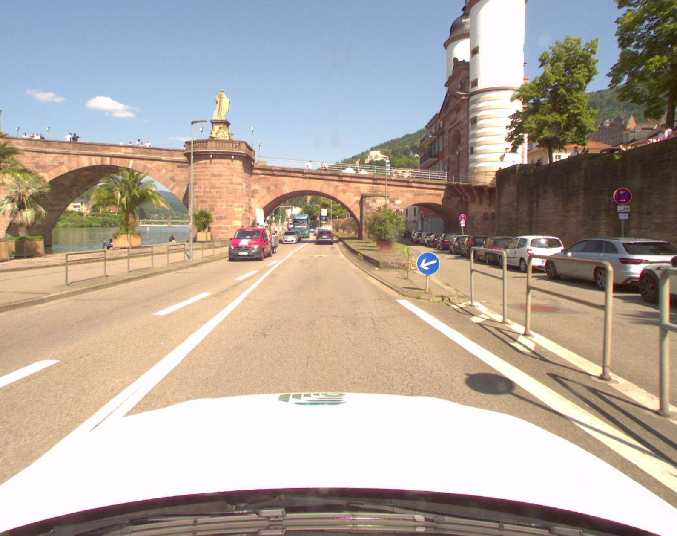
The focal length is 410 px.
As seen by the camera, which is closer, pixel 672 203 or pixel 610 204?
pixel 672 203

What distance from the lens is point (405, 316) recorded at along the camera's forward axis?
307 inches

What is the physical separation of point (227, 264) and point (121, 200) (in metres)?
10.6

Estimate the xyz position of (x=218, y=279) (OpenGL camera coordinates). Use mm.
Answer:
(-4194, -403, -13978)

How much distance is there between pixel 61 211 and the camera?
1953 inches

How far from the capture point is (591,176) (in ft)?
60.0

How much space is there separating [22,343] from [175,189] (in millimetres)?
39608

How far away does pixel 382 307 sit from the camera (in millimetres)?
8807

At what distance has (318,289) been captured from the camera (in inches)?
449

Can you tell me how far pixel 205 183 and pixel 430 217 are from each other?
4010 cm

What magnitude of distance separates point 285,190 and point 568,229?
93.2ft

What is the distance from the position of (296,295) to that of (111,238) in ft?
66.6

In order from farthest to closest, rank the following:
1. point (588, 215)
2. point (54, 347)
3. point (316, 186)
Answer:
point (316, 186) → point (588, 215) → point (54, 347)

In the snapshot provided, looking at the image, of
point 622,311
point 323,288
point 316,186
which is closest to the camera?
point 622,311

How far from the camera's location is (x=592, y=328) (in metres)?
7.00

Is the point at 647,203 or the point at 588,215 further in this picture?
the point at 588,215

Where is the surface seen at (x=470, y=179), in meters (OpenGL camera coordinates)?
(12.77, 8.65, -41.38)

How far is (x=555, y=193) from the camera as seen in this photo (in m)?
21.4

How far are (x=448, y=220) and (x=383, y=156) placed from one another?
18.1 m

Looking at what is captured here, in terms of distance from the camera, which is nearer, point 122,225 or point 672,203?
point 672,203

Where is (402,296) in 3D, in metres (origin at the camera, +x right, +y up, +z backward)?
(1.49, -0.67, -10.25)

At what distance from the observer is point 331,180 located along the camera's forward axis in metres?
42.5

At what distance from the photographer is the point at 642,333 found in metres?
6.66
